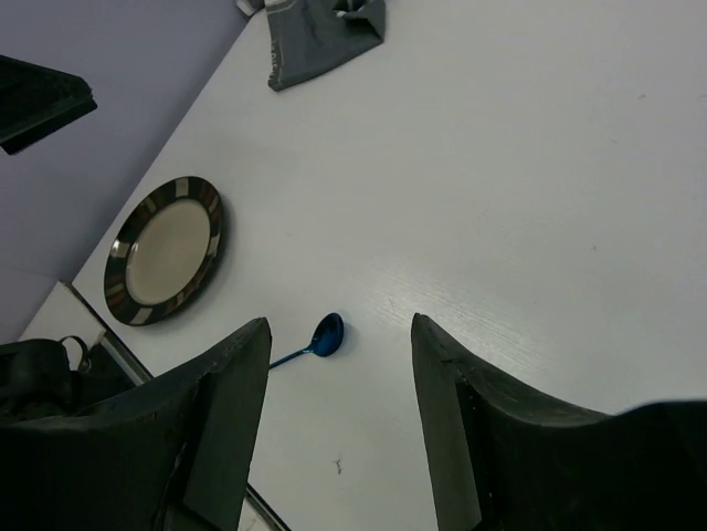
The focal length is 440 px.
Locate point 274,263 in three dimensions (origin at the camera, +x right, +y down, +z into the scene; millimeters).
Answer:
(-97, -6, 523)

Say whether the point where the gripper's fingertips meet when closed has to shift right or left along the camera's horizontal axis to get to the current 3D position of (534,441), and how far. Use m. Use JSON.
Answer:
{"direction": "right", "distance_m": 0.025}

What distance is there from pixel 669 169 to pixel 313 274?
0.35 m

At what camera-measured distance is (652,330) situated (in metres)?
0.32

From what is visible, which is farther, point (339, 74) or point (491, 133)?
point (339, 74)

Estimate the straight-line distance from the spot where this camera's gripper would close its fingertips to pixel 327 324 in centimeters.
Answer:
29.5

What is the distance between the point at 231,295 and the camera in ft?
1.76

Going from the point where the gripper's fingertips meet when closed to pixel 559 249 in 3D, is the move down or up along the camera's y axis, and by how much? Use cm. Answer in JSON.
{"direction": "up", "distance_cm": 3.6}

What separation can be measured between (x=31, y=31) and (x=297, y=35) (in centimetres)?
35.7

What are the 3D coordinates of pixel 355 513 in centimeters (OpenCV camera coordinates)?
(0.0, 21.0, 37.2)

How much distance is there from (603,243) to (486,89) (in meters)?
0.22

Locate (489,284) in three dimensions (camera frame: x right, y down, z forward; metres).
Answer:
(0.121, 0.014, 0.393)

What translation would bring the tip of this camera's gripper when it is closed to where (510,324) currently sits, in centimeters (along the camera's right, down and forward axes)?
(13.8, 2.8, 22.2)

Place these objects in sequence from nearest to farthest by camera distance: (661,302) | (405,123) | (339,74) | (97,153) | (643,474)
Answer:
(643,474), (661,302), (405,123), (339,74), (97,153)

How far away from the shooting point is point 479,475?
0.07 meters

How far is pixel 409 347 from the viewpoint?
0.41 metres

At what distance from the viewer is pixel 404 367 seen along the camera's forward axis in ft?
1.32

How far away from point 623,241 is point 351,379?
0.873 ft

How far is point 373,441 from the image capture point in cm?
38.8

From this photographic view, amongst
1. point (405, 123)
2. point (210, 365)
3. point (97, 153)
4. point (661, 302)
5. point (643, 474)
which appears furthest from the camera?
point (97, 153)

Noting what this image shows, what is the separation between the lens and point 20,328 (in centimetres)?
71.2

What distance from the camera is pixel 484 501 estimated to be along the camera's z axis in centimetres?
6.7

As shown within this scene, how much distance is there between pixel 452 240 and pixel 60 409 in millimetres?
451

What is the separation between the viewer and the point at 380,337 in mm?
423

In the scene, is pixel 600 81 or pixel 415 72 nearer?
pixel 600 81

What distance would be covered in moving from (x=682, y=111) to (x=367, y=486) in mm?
422
